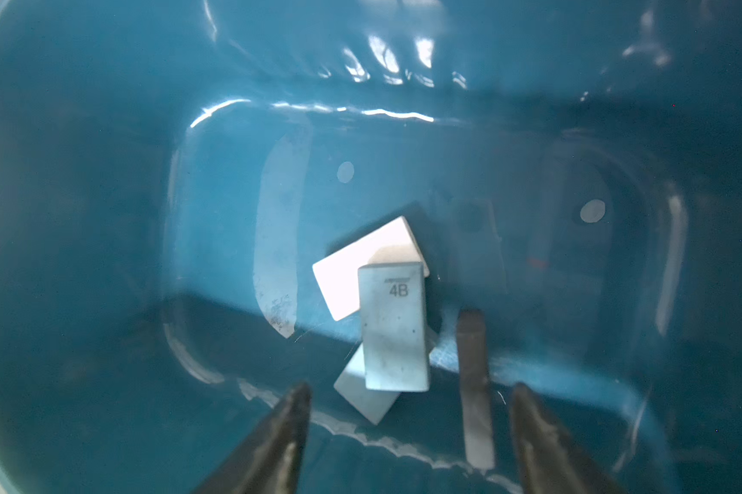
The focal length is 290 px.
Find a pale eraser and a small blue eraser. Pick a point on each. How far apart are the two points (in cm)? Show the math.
Pale eraser: at (389, 244), depth ≈ 11.8 cm
Small blue eraser: at (392, 285), depth ≈ 10.8 cm
Difference across the image ≈ 1.4 cm
Depth difference = 11.8 - 10.8 = 1.0 cm
Distance = √(difference across the image² + depth difference²) = √(1.4² + 1.0²) = 1.7 cm
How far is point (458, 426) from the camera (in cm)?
12.5
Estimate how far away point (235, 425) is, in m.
0.13
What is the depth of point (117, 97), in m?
0.12
